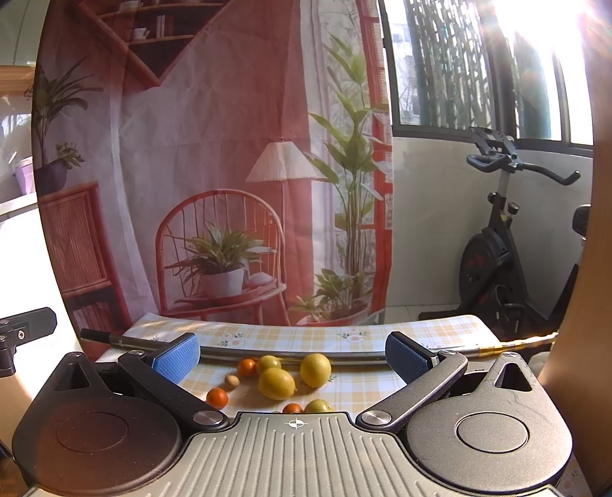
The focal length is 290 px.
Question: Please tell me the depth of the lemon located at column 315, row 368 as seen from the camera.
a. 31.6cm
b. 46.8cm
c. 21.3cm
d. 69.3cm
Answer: b. 46.8cm

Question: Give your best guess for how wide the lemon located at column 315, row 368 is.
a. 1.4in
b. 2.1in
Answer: b. 2.1in

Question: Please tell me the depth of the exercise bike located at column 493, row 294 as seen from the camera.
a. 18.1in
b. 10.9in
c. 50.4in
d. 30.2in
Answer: d. 30.2in

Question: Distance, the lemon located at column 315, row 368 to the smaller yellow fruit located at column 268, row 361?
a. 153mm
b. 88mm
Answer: b. 88mm

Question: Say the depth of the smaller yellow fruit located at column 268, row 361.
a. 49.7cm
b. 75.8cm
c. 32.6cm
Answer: a. 49.7cm

